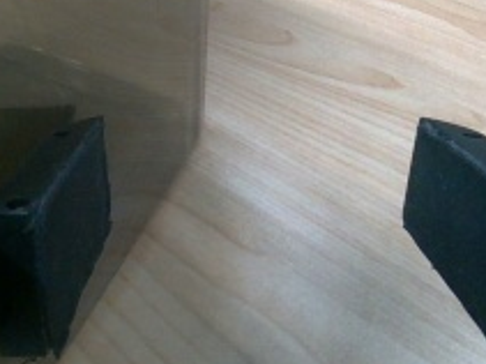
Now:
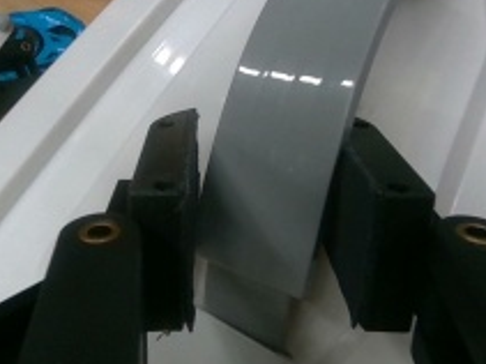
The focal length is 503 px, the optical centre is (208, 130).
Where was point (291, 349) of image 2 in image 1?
out of view
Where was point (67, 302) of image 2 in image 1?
on the gripper
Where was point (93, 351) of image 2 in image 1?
on the gripper
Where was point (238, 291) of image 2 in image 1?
out of view
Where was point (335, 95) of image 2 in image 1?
out of view
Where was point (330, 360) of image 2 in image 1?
out of view
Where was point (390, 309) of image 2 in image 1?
on the gripper
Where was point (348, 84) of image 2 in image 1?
out of view
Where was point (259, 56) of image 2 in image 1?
out of view
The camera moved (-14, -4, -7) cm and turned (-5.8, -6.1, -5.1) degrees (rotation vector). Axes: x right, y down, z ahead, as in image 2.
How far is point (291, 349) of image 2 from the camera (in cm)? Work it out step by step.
Match in image 1: out of view, so can't triangulate
Depth ≈ 10.0 cm
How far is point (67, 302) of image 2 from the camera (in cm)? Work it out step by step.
Match in image 1: it moves with the camera, so can't triangulate
Depth ≈ 5.7 cm
